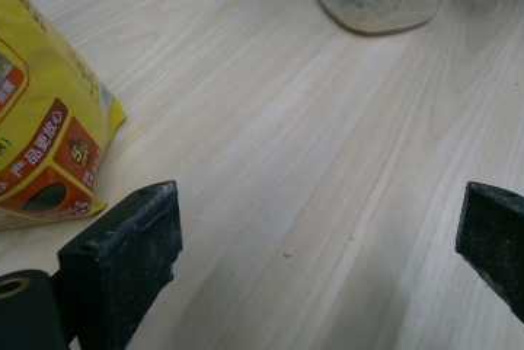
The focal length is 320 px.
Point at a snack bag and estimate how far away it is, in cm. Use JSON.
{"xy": [51, 113], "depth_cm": 9.2}
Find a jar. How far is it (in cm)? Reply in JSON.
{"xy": [371, 18], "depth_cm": 20.6}
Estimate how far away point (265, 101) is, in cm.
16.2
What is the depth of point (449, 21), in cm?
21.0
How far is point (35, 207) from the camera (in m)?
0.097
